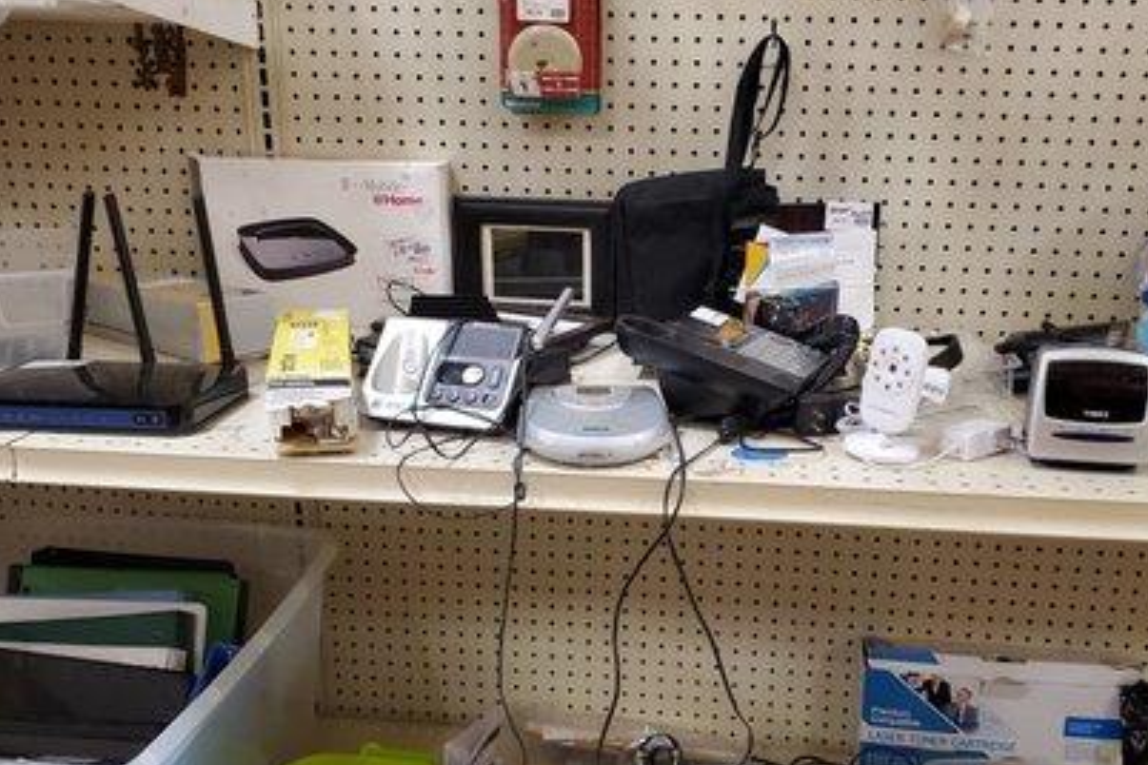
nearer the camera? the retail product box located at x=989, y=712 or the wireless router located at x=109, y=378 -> The wireless router
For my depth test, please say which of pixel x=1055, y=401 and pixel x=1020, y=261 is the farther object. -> Pixel x=1020, y=261
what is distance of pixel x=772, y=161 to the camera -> 4.5 feet
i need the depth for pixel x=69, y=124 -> 4.7 feet
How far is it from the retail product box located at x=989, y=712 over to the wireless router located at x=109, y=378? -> 3.0 feet
